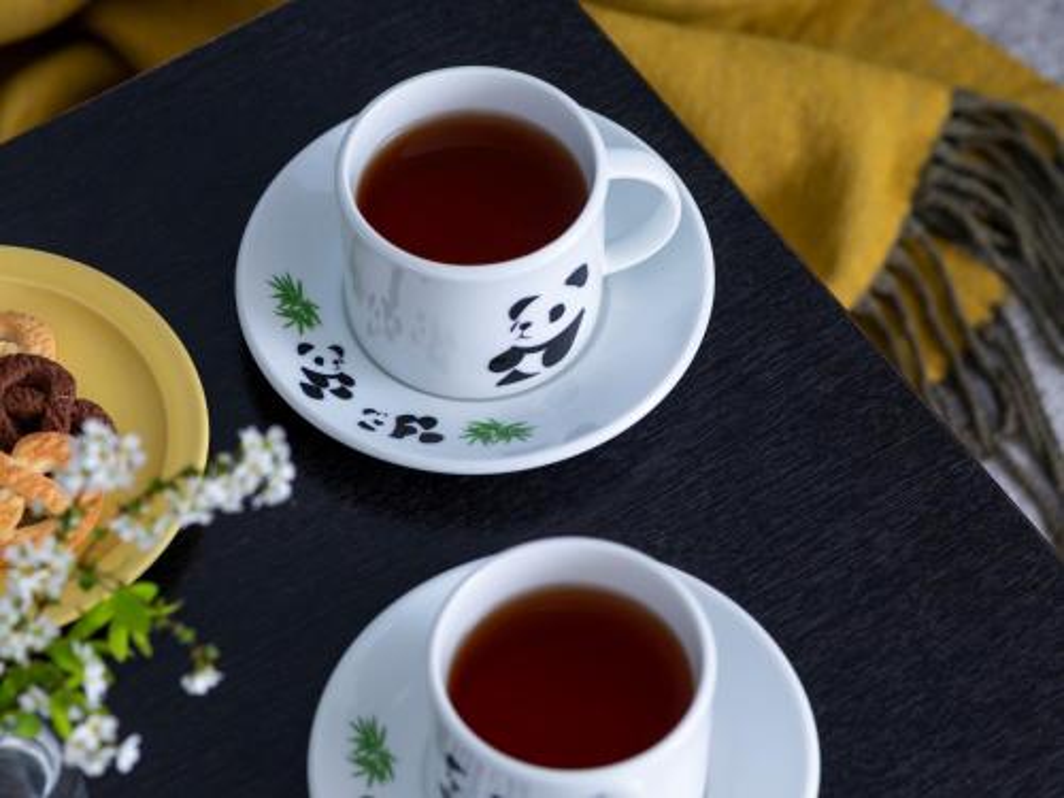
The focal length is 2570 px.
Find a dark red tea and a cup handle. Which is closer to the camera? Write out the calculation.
Dark red tea: pixel (571, 677), depth ≈ 72.9 cm
Cup handle: pixel (656, 220), depth ≈ 82.7 cm
Compare the depths: 72.9 < 82.7
Closer to the camera: dark red tea
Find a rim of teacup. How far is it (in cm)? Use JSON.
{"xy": [605, 769], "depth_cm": 68.0}
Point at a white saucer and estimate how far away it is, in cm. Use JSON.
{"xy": [441, 424], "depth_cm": 81.3}
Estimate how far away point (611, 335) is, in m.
0.83
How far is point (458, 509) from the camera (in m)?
0.82
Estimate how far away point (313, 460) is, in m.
0.83
